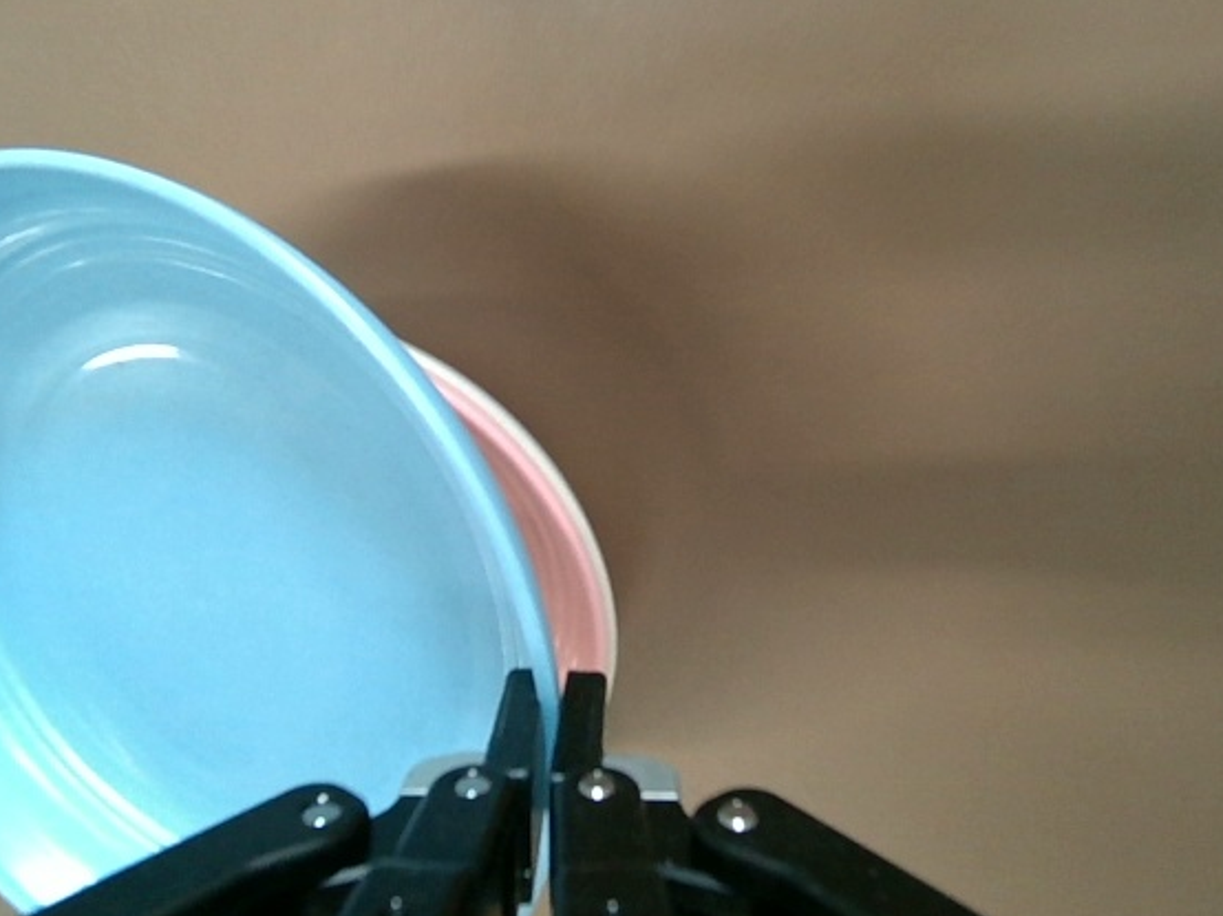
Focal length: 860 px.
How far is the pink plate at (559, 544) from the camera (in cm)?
25.7
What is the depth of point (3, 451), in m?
0.180
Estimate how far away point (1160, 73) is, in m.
0.185
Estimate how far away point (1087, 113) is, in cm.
19.2
